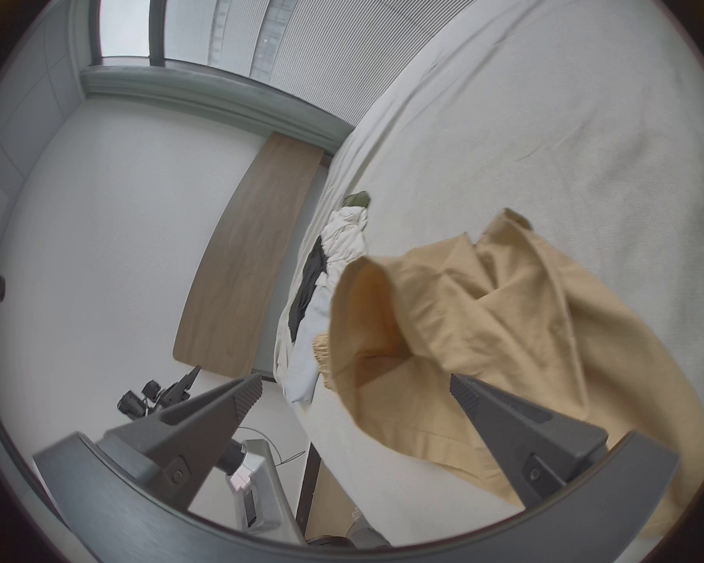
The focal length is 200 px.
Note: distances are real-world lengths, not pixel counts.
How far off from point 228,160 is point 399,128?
1167mm

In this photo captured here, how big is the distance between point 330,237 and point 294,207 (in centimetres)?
74.3

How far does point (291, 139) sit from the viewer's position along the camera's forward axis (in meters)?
1.187

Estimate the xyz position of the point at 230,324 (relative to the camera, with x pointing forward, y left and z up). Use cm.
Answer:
(86.6, 58.0, -20.8)

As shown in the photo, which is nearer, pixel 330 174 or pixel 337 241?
pixel 337 241

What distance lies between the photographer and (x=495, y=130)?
181 millimetres

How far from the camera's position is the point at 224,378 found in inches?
33.09

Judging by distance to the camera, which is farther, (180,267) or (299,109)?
(299,109)

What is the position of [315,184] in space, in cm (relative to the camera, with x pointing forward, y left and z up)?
(128.9, 25.4, 66.2)

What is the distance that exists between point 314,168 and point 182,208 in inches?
33.30

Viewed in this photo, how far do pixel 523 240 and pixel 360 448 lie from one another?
0.313m

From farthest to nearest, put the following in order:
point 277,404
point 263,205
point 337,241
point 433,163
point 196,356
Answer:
1. point 263,205
2. point 277,404
3. point 196,356
4. point 337,241
5. point 433,163

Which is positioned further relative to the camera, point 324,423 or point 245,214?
point 245,214

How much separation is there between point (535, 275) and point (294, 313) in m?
0.592

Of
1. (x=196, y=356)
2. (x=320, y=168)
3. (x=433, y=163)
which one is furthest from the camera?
(x=320, y=168)

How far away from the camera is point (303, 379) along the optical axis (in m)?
0.447

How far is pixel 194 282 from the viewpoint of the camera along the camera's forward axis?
830mm

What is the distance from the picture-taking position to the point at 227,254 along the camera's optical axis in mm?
918

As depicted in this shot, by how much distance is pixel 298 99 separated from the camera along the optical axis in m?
1.016

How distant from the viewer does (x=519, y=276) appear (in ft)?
0.386

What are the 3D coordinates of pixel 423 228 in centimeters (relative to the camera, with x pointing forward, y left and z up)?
(27.5, -10.2, 7.6)

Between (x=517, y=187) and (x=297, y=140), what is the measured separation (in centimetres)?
148.5

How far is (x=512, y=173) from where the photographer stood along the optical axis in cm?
15.8
